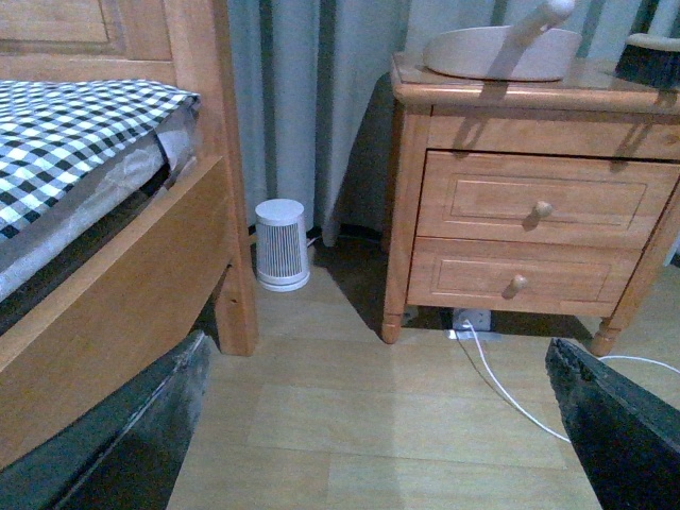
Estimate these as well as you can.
**Question:** Which is further off, the spot at (499, 51) or the power strip at (468, 322)?
**Answer:** The power strip, by depth.

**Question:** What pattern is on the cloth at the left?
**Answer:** dark and white checks

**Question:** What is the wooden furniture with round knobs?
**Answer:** a chest of drawers

**Question:** I want to know how far the point at (587, 443) is from the camera.
**Answer:** Maybe 84 mm.

**Question:** What's nearer the camera in this picture, the point at (486, 148) or the point at (483, 273)?
**Answer:** The nearer one is the point at (486, 148).

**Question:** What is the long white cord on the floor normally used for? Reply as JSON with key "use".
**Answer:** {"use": "carrying electrical power"}

